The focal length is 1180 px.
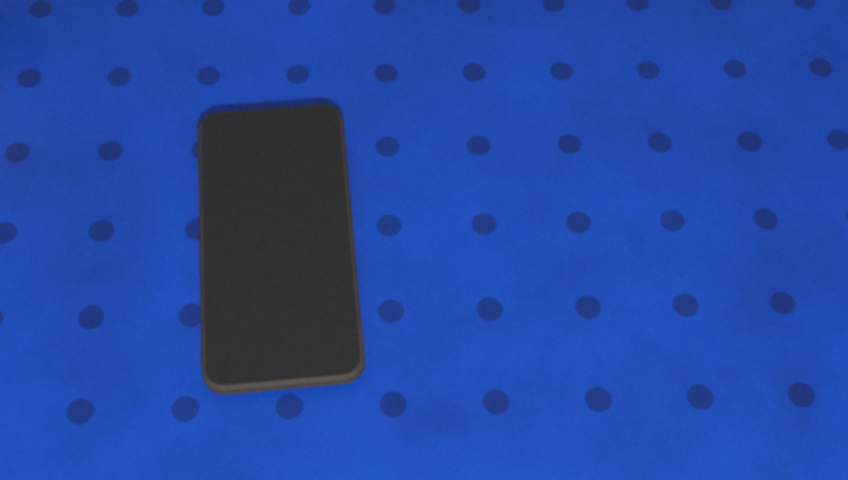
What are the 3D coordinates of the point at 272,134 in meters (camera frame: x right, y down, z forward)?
(-0.073, -0.051, 0.568)

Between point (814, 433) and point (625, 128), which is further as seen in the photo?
point (625, 128)

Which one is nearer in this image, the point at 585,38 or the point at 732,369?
the point at 732,369

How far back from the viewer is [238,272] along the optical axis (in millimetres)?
531

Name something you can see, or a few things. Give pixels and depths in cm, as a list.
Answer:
- phone [277,251]: 53.7 cm

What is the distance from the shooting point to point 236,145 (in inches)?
22.24

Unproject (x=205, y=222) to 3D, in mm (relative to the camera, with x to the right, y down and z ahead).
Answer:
(-100, -8, 543)

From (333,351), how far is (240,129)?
0.126 meters

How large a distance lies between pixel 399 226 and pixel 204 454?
138mm

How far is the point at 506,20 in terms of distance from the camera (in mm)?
617

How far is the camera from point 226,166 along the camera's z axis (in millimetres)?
559

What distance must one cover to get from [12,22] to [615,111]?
0.312m

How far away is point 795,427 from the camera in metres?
0.509

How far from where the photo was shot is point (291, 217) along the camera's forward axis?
546mm

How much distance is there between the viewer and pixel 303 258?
1.756ft

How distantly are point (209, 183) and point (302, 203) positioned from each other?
1.78 inches

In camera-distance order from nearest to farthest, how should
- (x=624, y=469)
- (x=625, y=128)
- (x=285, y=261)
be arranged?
(x=624, y=469)
(x=285, y=261)
(x=625, y=128)

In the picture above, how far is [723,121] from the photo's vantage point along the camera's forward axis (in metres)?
0.588
